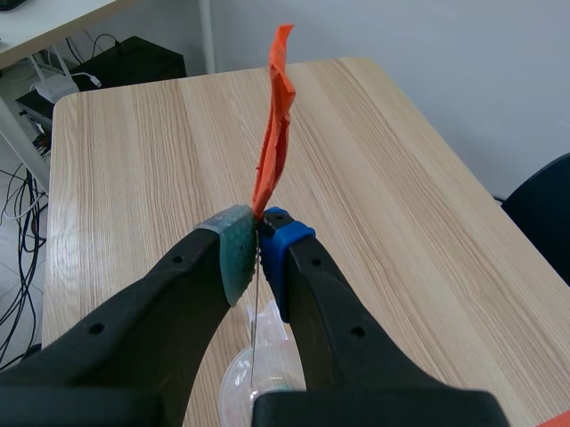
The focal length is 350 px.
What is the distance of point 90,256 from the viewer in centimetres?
42.2

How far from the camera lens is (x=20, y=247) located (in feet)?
4.217

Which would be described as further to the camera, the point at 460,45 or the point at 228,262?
the point at 460,45

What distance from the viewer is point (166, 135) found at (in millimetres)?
552

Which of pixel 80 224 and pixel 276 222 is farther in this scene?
pixel 80 224

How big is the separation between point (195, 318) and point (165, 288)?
0.056ft

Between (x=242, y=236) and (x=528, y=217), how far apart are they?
62.2cm

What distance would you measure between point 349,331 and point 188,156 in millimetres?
505

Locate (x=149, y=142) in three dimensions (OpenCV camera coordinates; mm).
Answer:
(-221, -108, 542)

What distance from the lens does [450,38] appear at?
772mm

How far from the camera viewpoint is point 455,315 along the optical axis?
16.02 inches

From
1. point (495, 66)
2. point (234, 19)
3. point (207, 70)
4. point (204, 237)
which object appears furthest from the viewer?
point (207, 70)

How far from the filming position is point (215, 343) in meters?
0.372

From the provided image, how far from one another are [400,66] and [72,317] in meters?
0.878

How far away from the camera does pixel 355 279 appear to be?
1.402ft

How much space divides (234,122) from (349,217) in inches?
10.04

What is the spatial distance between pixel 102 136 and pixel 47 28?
395 mm

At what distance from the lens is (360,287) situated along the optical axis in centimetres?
42.1

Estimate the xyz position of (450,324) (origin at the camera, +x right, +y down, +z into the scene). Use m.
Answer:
(0.185, 0.130, 0.401)

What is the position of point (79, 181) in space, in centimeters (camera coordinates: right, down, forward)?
(-29.9, -4.2, 48.8)

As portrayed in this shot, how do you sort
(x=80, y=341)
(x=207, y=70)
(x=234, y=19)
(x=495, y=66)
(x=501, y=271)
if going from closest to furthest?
(x=80, y=341) < (x=501, y=271) < (x=495, y=66) < (x=234, y=19) < (x=207, y=70)

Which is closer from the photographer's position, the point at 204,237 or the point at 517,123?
the point at 204,237

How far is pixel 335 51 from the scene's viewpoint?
98.3 centimetres
